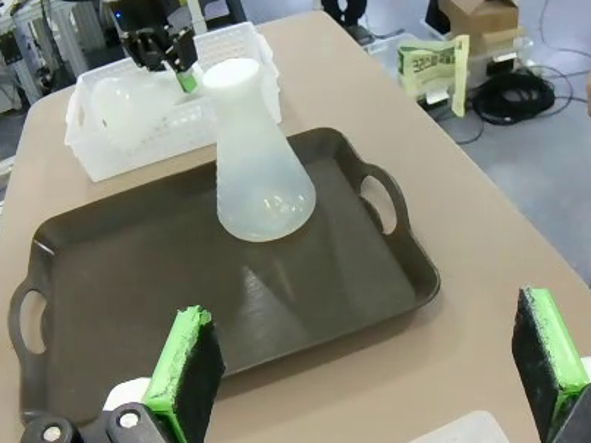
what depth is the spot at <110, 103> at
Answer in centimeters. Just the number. 70.7
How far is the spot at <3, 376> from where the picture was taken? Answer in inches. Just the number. 18.7
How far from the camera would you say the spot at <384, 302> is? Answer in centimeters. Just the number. 45.6
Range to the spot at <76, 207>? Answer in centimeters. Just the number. 65.2
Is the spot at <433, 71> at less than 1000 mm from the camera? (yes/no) no
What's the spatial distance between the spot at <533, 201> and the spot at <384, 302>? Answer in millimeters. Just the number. 1400
